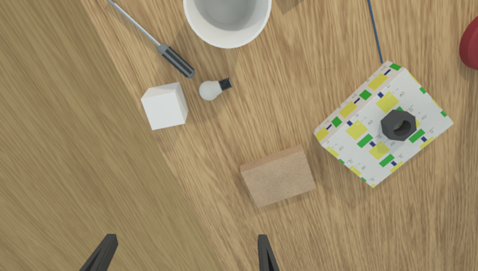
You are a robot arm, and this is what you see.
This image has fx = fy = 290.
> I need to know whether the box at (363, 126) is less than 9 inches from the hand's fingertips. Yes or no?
no
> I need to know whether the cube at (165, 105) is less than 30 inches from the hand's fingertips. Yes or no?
yes
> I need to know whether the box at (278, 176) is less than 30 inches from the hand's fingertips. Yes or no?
yes
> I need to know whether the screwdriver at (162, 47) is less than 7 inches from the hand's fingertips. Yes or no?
no
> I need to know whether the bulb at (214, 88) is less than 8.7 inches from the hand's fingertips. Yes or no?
no
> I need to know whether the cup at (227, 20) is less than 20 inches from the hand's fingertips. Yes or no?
yes
